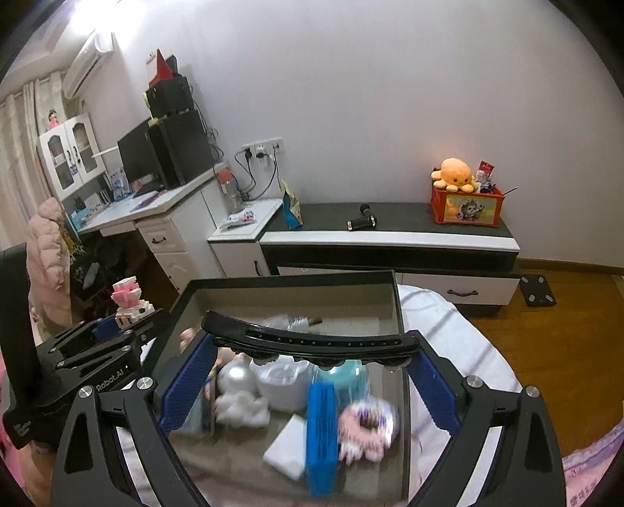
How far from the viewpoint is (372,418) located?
169 mm

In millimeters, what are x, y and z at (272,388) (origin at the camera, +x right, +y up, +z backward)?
(-30, -104, -188)

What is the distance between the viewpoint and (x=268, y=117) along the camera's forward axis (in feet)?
3.388

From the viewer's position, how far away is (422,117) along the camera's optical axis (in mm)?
834

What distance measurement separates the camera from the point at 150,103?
78.0cm

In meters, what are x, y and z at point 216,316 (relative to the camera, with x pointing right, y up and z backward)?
(-0.040, -0.021, -0.098)

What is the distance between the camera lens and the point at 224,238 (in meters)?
1.115

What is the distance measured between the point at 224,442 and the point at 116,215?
150.8 centimetres

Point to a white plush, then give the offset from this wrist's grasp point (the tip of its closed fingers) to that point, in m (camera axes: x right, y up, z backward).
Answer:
(242, 406), offset (-0.058, -0.084, -0.051)

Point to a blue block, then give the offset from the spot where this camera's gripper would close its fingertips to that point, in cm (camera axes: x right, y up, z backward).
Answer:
(322, 429), offset (1.0, -9.0, -2.9)

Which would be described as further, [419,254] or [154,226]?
[154,226]

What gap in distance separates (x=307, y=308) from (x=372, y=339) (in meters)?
0.212

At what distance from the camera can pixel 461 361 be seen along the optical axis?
20.5cm

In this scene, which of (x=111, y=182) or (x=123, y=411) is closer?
(x=123, y=411)

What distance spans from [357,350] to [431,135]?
3.772ft

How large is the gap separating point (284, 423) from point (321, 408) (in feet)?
0.200

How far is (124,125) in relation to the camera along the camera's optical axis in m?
1.207

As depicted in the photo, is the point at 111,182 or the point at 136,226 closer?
the point at 136,226

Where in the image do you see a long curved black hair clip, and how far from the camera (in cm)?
[312, 341], 9.6 cm

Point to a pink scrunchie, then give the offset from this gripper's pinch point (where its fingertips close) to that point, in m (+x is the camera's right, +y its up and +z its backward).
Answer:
(367, 425), offset (0.048, -0.094, -0.035)

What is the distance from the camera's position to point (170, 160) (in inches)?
37.50
